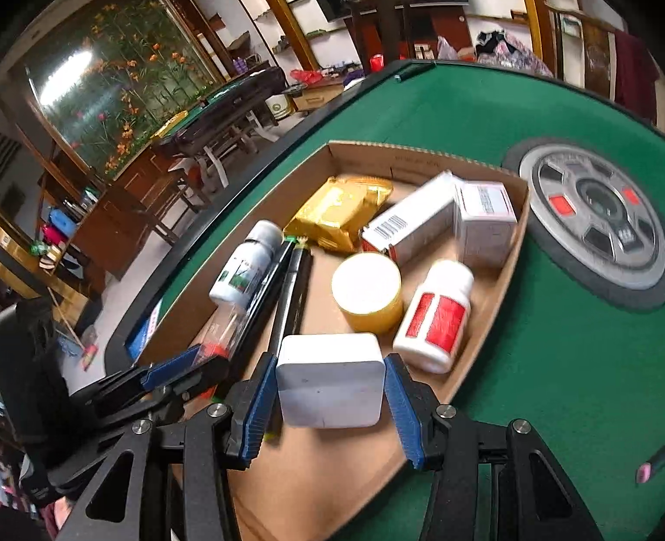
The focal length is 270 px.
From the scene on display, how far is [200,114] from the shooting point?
4.027ft

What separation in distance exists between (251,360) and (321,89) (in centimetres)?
250.9

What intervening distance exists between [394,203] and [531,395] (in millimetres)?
180

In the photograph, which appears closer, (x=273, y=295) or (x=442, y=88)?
(x=273, y=295)

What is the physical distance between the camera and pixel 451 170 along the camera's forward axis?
18.5cm

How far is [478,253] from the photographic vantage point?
0.477ft

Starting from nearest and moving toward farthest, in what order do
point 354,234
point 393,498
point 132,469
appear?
point 132,469
point 393,498
point 354,234

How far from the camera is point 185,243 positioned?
1.023 feet

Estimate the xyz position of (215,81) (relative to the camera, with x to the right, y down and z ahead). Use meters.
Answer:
(-1.324, -2.217, 2.296)

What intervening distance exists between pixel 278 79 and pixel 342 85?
65.2cm

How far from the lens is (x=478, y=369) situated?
0.13 m

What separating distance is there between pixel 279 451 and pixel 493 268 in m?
0.18

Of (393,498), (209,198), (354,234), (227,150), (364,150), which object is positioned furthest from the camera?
(227,150)

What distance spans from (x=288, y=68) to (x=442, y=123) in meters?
2.96

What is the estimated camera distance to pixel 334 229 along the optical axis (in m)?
0.19

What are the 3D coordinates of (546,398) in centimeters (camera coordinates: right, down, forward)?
(12.4, 7.0, 10.3)

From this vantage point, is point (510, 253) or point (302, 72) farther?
point (302, 72)

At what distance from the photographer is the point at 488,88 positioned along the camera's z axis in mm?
319

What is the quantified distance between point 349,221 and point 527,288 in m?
0.14

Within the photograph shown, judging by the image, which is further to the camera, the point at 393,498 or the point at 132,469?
the point at 393,498

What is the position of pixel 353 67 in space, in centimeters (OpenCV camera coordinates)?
(20.5, -189.4, 195.1)

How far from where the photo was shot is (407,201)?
17.7 cm

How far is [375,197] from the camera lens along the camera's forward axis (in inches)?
8.12
